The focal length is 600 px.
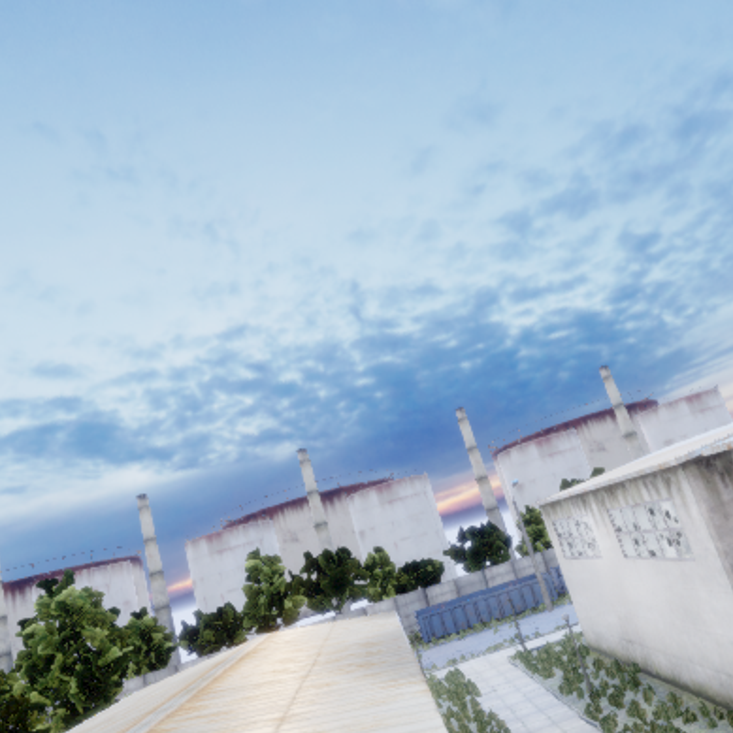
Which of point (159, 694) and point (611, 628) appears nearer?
point (159, 694)

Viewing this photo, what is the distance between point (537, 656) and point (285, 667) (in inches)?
755

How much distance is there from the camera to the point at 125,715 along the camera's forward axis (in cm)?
1861

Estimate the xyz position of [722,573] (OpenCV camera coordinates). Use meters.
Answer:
(10.63, 6.27, 17.15)

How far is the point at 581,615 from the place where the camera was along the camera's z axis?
102 feet

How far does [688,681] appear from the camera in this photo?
2087 cm

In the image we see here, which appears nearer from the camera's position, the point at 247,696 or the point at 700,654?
the point at 247,696

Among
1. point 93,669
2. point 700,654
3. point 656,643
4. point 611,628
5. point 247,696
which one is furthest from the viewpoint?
point 93,669

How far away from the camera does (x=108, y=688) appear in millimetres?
29824

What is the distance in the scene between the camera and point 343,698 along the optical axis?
510 inches

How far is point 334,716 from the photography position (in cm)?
1151

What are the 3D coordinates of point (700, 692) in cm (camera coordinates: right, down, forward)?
(1183, 1165, 2024)

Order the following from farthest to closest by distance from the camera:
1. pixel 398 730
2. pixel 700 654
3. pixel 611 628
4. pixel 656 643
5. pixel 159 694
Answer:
pixel 611 628
pixel 656 643
pixel 159 694
pixel 700 654
pixel 398 730

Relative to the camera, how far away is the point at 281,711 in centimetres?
1277

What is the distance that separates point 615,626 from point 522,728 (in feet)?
22.7

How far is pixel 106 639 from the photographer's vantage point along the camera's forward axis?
105 ft

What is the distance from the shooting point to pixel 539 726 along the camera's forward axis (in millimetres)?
22420

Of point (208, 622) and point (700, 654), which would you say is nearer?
point (700, 654)

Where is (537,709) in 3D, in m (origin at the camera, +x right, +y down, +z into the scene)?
(7.26, 14.57, 24.38)

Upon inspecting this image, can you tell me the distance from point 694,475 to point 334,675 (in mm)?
12140

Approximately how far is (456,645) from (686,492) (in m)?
30.7

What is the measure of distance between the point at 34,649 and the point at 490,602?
3258 centimetres

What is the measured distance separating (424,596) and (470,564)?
659cm
